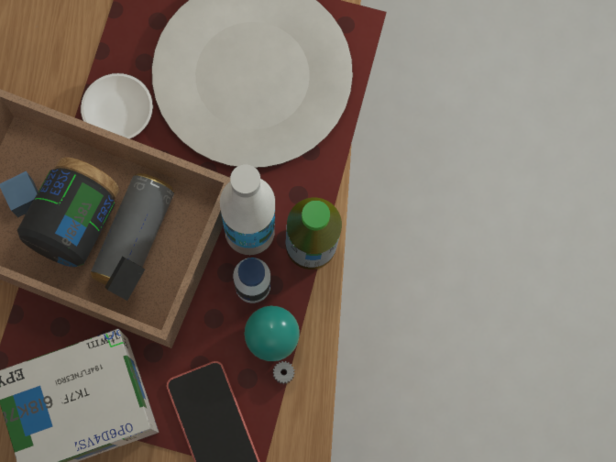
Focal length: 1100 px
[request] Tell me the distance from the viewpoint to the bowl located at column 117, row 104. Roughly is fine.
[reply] About 1.3 metres.
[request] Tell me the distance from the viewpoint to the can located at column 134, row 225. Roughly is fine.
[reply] About 1.3 metres.
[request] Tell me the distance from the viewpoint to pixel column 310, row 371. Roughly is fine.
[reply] About 1.3 metres.
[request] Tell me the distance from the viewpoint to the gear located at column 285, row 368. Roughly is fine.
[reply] About 1.3 metres.
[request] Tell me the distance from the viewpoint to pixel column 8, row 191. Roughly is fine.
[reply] About 1.3 metres.
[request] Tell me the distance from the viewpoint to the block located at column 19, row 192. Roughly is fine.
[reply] About 1.3 metres.
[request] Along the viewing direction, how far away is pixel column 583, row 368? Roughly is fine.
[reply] About 2.0 metres.
